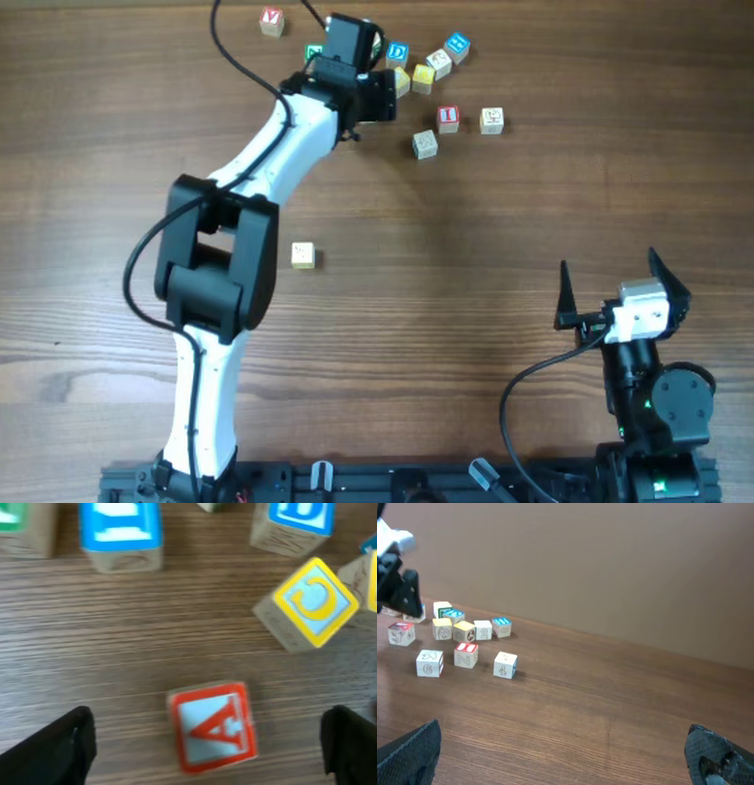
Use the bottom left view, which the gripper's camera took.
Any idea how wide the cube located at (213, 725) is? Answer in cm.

Approx. 2.9 centimetres

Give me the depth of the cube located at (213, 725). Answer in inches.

Approx. 4.7 inches

